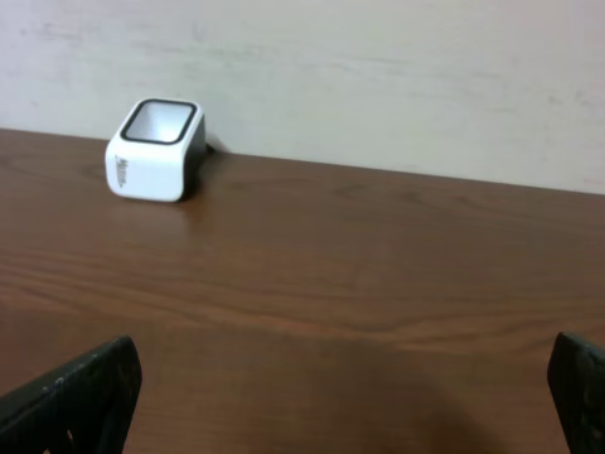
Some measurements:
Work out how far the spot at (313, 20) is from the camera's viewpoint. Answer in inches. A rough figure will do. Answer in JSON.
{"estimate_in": 20}
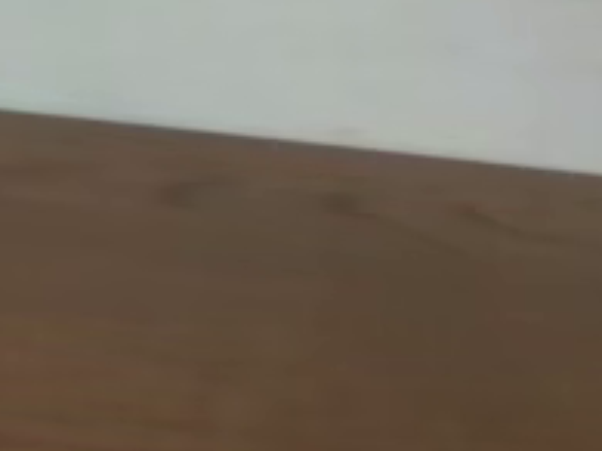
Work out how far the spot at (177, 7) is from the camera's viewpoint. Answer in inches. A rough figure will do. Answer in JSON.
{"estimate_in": 22}
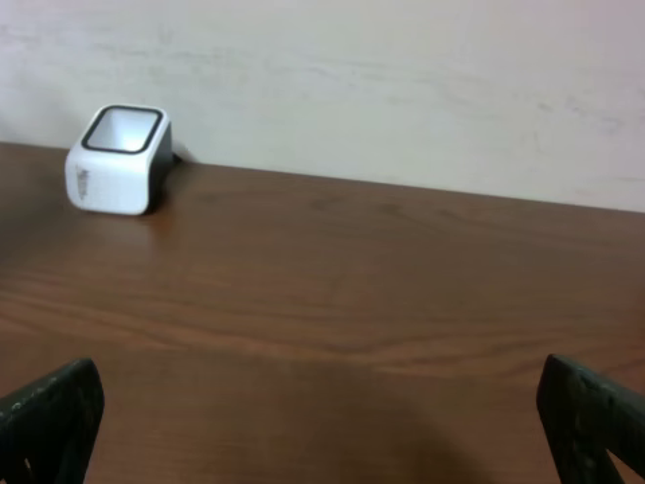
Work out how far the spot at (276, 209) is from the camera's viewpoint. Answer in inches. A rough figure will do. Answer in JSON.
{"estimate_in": 20}
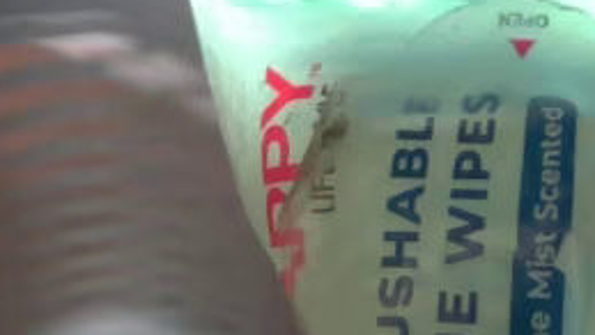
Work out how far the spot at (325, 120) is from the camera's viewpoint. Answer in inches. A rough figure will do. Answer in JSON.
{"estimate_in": 3}
